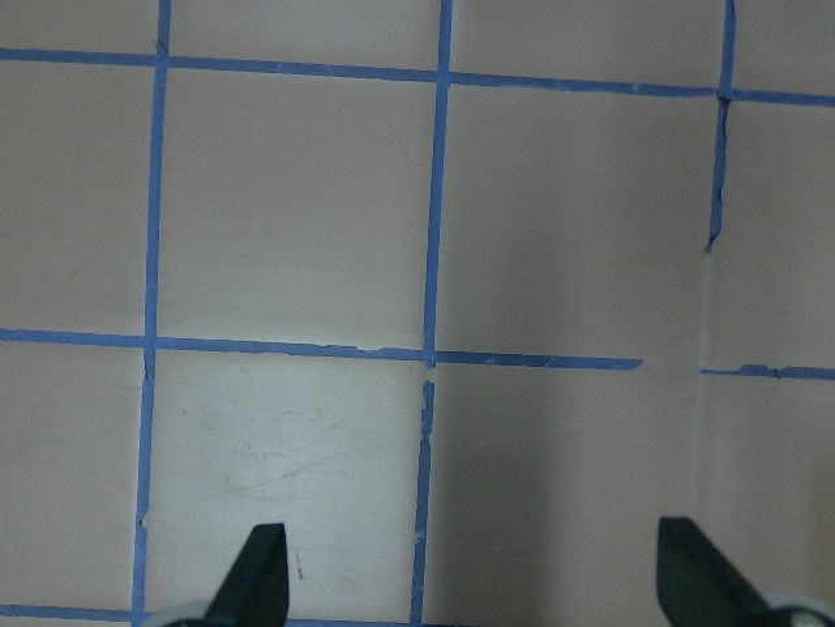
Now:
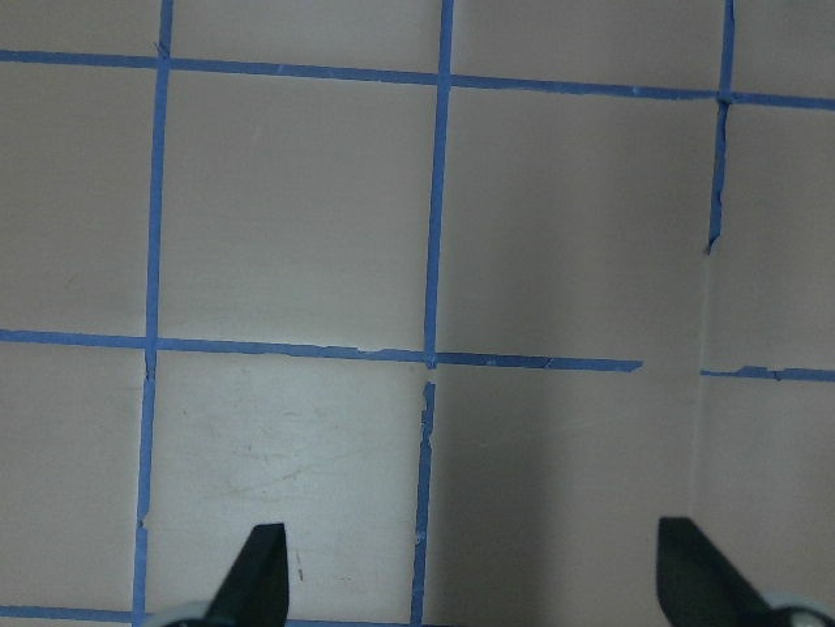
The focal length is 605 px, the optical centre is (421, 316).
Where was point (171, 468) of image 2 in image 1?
[170, 467]
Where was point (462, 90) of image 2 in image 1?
[461, 88]
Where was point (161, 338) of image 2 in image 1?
[160, 337]
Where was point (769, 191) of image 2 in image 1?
[770, 189]
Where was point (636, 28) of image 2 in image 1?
[636, 25]
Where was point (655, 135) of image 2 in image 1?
[655, 132]
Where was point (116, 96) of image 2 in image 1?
[114, 94]
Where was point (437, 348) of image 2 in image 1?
[437, 346]
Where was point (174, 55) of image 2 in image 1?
[172, 53]
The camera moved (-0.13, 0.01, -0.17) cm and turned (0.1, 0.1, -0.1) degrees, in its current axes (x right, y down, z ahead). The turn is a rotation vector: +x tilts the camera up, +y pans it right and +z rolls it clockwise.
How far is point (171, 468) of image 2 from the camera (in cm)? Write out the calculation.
Match in image 1: (170, 467)
Lens distortion: small
Corrected for the turn = (170, 467) rotated by (-0.1, -0.1, 0.1) degrees = (168, 468)
Parallax in x = 168 - 171 = -3 px, too small to triangulate
Depth by eye ≈ 52.2 cm
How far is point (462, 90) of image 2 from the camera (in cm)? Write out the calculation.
Match in image 1: (461, 88)
Lens distortion: small
Corrected for the turn = (461, 88) rotated by (-0.1, -0.1, 0.1) degrees = (460, 89)
Parallax in x = 460 - 462 = -2 px, too small to triangulate
Depth by eye ≈ 52.2 cm
